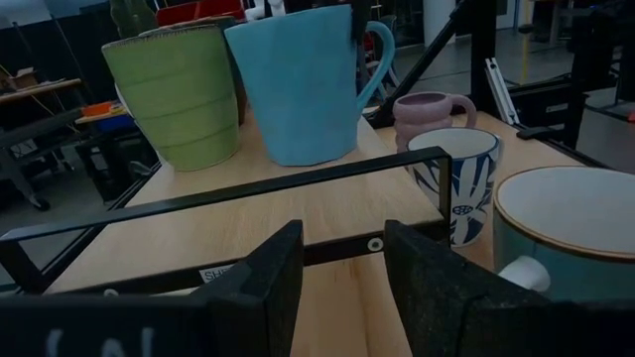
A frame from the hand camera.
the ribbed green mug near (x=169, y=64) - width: 3.1 inches.
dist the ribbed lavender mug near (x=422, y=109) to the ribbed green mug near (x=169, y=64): 13.5 inches.
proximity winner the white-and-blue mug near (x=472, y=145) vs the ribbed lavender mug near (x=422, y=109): The white-and-blue mug.
